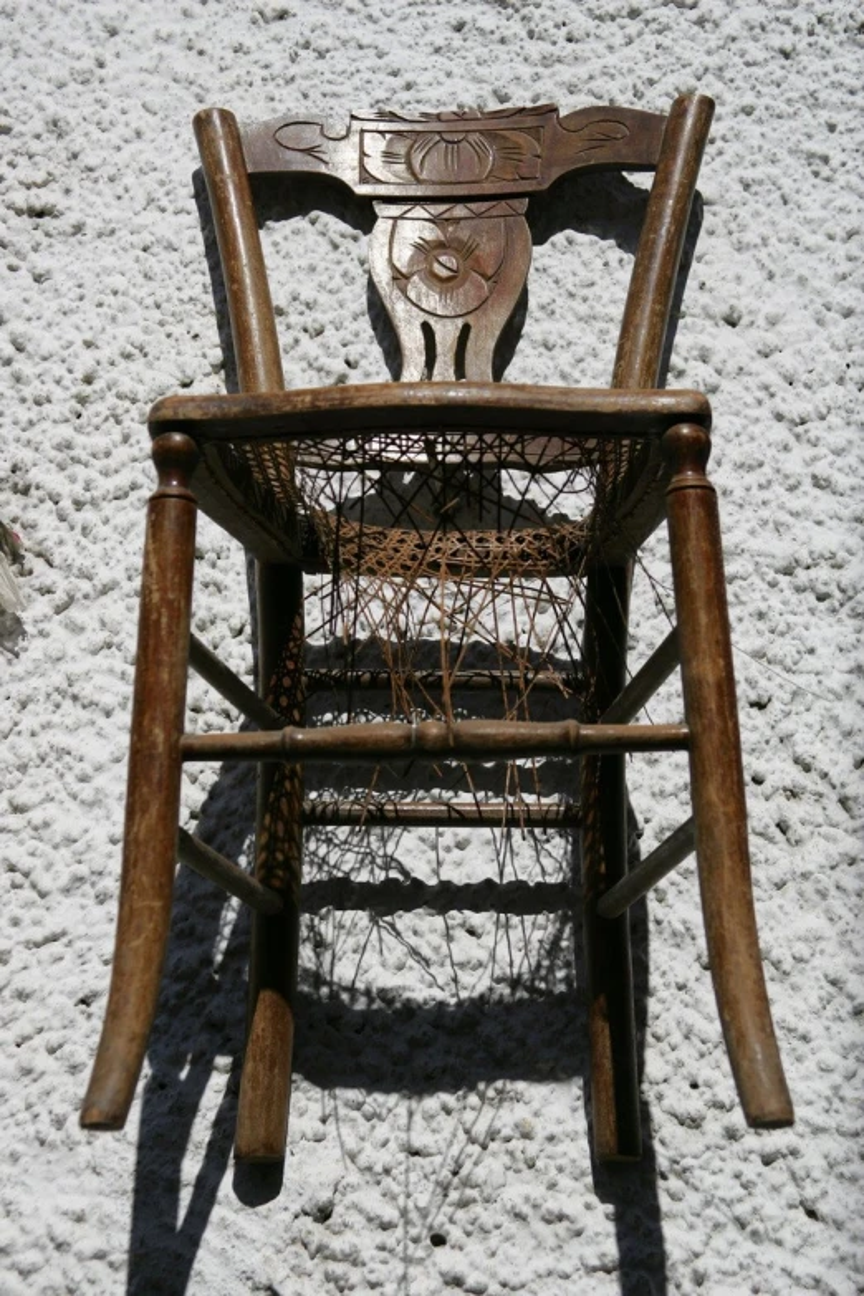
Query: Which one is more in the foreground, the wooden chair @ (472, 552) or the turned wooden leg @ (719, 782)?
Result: The turned wooden leg.
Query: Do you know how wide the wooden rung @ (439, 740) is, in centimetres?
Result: Roughly 2.3 centimetres.
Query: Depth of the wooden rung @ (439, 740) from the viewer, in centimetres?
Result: Roughly 128.8 centimetres.
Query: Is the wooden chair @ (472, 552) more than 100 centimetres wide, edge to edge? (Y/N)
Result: N.
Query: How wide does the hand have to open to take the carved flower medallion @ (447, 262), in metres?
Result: Roughly 0.093 metres.
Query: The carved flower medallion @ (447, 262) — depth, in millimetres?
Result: Roughly 1667 millimetres.
